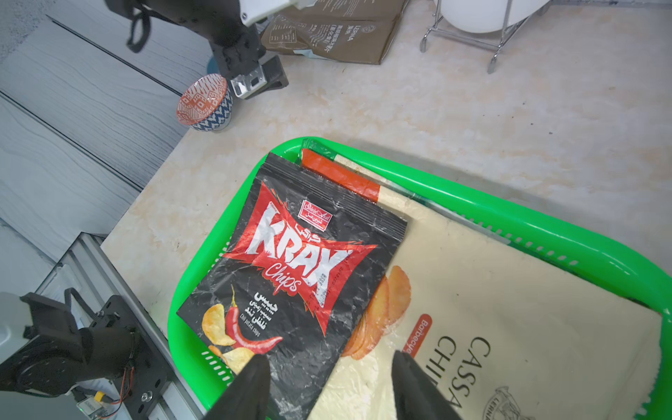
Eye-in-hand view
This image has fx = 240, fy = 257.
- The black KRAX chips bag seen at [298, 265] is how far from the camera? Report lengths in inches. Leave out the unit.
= 8.7
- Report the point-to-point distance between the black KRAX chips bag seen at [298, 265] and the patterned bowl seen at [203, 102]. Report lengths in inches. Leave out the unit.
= 16.3
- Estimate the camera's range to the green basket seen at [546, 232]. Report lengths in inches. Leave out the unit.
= 6.8
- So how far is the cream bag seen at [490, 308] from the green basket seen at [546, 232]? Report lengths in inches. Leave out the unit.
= 2.7
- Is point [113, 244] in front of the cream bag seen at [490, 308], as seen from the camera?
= no
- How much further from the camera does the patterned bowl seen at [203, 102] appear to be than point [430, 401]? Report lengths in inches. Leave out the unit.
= 15.4
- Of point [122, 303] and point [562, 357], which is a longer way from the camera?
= point [122, 303]
